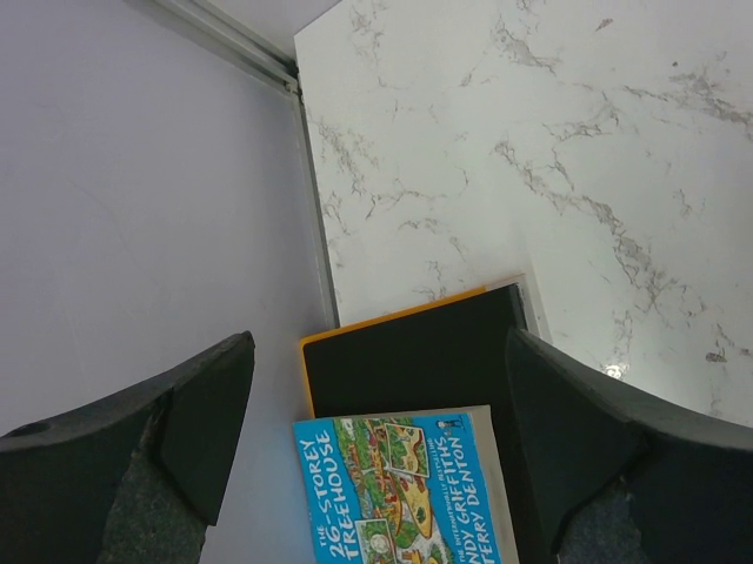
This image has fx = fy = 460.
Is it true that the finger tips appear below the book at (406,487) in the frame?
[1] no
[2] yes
1
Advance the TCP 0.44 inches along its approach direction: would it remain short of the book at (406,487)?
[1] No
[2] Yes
2
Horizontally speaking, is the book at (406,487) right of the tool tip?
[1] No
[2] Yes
2
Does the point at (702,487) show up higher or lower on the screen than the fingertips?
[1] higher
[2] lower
2
